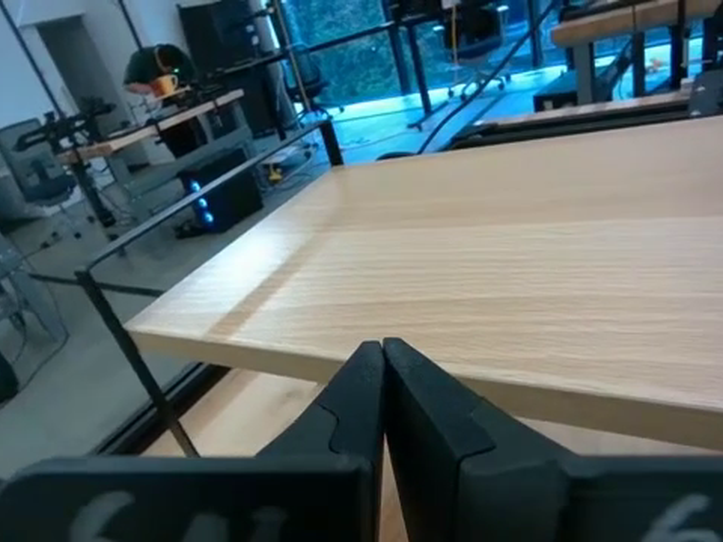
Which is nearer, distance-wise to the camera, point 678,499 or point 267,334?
point 678,499

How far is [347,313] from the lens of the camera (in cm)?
18.0

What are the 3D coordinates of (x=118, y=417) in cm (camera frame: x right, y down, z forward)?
(-98.6, 59.5, 190.2)

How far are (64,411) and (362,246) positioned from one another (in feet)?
7.647

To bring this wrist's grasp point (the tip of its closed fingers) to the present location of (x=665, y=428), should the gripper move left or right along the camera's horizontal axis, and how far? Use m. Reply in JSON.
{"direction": "right", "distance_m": 0.065}

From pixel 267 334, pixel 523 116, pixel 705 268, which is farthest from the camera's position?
pixel 523 116

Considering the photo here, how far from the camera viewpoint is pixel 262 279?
221 mm

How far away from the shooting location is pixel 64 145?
138.01 inches

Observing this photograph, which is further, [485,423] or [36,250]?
[36,250]

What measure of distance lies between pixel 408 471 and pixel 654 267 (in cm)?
11.8

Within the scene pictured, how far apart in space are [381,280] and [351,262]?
0.025 meters

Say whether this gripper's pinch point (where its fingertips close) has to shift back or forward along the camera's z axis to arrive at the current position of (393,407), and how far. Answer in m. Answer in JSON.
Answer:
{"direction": "back", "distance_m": 0.021}

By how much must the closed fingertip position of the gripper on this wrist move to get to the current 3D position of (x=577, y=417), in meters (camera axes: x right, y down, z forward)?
(0.050, 0.017, 0.014)

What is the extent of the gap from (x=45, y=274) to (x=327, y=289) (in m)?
4.024

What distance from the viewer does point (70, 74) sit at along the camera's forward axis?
3.914 m

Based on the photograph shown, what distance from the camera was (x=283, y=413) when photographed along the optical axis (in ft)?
1.200

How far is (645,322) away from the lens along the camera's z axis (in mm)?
136

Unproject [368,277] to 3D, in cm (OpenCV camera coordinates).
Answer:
(0.2, 0.3, 19.9)

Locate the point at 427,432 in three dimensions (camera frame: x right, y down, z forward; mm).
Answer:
(9, 24, 72)

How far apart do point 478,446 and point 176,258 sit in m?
3.458

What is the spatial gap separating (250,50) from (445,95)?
1.602 meters

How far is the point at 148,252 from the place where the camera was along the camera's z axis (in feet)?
11.622

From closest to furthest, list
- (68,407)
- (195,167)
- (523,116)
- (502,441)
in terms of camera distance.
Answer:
(502,441) < (523,116) < (68,407) < (195,167)

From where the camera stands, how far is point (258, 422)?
14.22 inches

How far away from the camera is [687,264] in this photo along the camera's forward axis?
0.155 meters

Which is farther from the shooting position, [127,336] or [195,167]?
[195,167]

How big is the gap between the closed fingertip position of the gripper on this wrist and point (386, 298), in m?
0.072
